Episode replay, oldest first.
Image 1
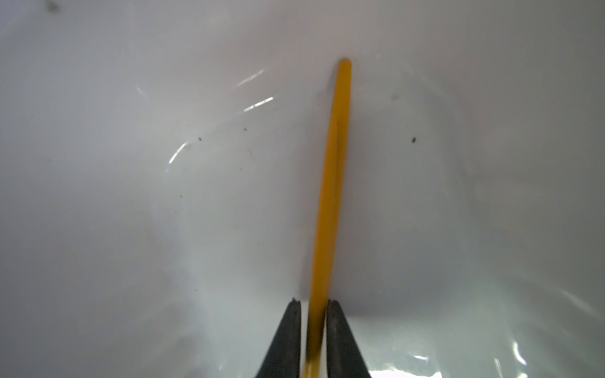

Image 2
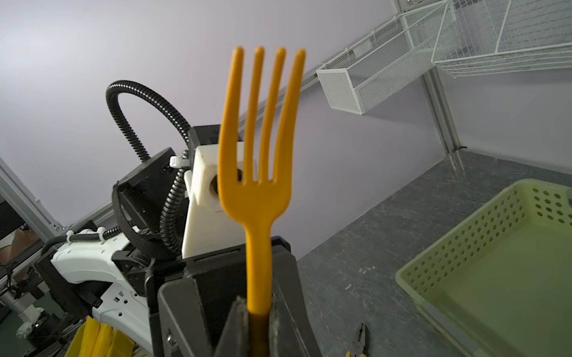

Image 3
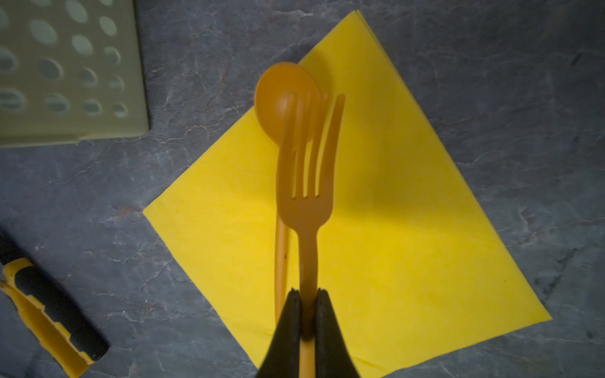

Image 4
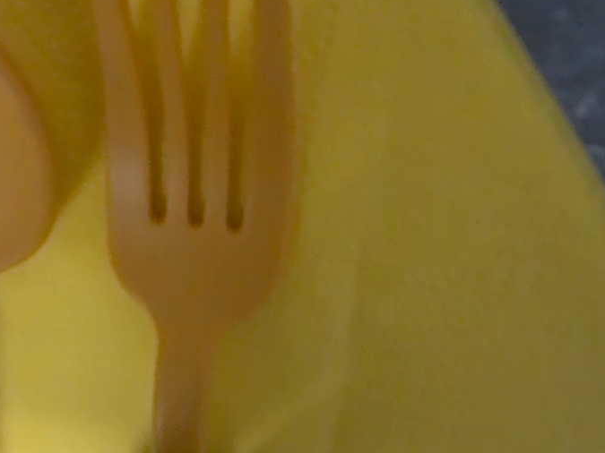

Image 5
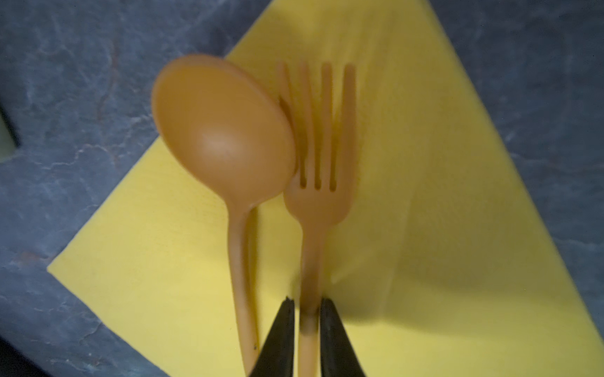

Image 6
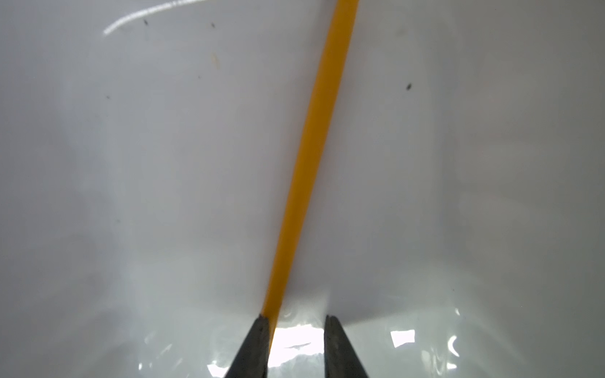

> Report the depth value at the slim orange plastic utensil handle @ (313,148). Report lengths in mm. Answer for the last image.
86 mm
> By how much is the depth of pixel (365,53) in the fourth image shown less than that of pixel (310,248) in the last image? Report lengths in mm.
26 mm
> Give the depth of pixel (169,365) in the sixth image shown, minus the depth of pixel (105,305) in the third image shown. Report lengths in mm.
-107 mm
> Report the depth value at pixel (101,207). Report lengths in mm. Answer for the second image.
632 mm
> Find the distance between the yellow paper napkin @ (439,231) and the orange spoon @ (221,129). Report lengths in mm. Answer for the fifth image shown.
73 mm
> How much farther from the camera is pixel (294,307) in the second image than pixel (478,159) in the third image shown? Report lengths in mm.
43 mm
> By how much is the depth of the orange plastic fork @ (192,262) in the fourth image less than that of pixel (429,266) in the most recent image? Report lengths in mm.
21 mm
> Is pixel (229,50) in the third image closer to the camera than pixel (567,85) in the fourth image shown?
nope
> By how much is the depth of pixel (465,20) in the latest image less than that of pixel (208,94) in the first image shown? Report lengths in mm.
26 mm
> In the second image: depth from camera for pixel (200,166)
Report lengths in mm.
134 mm
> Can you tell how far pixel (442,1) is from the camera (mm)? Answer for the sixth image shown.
76 mm
